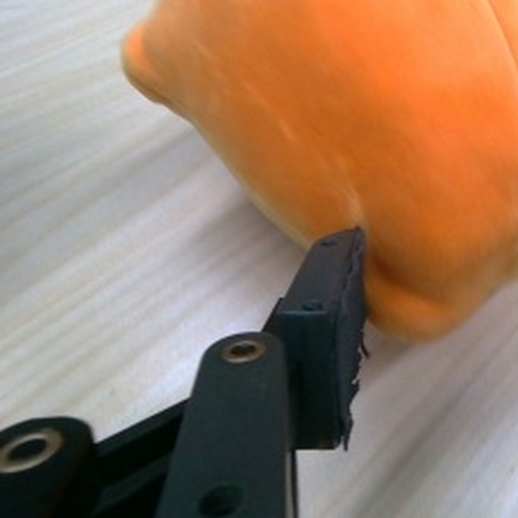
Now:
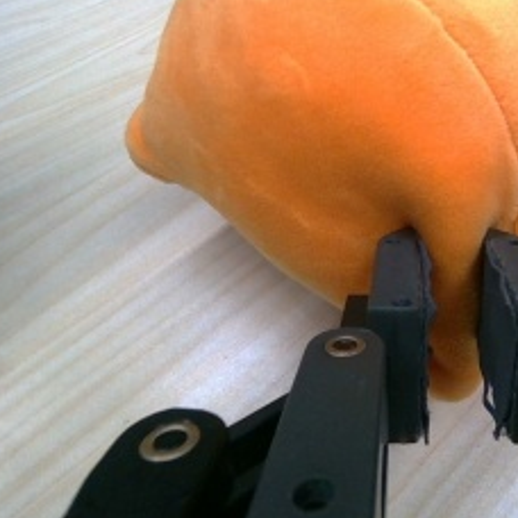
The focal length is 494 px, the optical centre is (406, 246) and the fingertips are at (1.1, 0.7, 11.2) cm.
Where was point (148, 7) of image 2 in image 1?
out of view
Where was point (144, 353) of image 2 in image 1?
[129, 328]
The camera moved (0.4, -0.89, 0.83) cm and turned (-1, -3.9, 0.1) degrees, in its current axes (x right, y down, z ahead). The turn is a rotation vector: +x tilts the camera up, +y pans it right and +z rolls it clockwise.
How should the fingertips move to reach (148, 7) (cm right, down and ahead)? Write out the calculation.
In image 1: out of view, so can't triangulate
Depth ≈ 23.5 cm
Right of the camera ≈ -12.4 cm
Down from the camera ≈ -11.5 cm
From the fingertips = (right, down, depth) - fingertips = (-12.4, -11.5, 23.5) - (1.1, 0.7, 11.2) = (-13.5, -12.2, 12.3) cm
Between the fingers? no
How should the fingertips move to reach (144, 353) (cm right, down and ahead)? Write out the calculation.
In image 1: (129, 328)
Lens distortion: small
Without the rotation = (129, 328) rotated by (1, 3.9, -0.1) degrees = (172, 317)
Shift in y = 317 - 353 = -36 px
Pixels from centre = 317 - 246 = 71 px
Depth = (focal length · move down - pixels from centre · move ahead) / shift = (494 · (-0.89) - 71 · 0.83) / (-36) = (-439.66 - 58.93) / (-36) = -498.59 / (-36) = 13.8 cm
Right of the camera = (x - centre x) · depth / focal length = (144 - 406) · 13.8 / 494 = -7.3 cm
Down from the camera = (y - centre y) · depth / focal length = (353 - 246) · 13.8 / 494 = 3.0 cm
From the fingertips = (right, down, depth) - fingertips = (-7.3, 3.0, 13.8) - (1.1, 0.7, 11.2) = (-8.4, 2.3, 2.6) cm
Between the fingers? no
